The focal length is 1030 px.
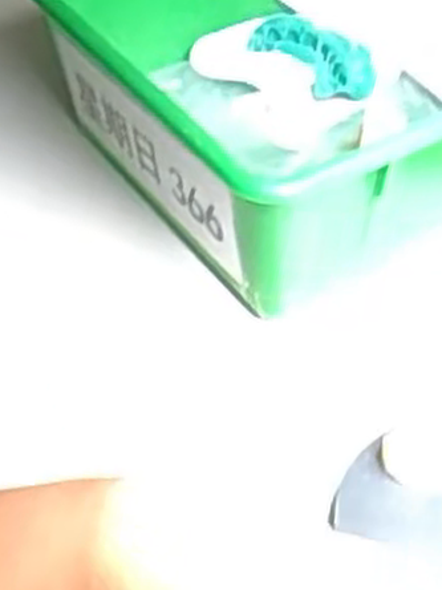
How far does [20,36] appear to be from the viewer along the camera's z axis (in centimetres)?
42.4

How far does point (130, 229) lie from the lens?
14.18 inches

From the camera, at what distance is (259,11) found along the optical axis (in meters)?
0.397

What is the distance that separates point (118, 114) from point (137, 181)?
0.025 metres

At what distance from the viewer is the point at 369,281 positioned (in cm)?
32.6

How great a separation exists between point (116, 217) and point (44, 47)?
90mm

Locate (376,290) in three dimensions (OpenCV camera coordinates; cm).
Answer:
(4.8, -0.1, 32.2)

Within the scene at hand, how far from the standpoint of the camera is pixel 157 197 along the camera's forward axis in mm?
342

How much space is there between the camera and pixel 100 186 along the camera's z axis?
1.228 ft

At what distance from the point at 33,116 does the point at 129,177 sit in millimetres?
68

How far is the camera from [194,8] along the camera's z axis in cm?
39.1

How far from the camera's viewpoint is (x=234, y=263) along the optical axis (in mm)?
309

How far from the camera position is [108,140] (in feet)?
1.167

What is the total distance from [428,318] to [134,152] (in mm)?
108

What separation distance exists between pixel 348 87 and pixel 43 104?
11.9 cm

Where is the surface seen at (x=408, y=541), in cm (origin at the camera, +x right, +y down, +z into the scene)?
(4.5, 6.0, 25.4)

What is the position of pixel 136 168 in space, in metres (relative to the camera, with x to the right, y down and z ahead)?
(-0.029, -0.043, 0.345)

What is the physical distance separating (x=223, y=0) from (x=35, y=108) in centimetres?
8.4
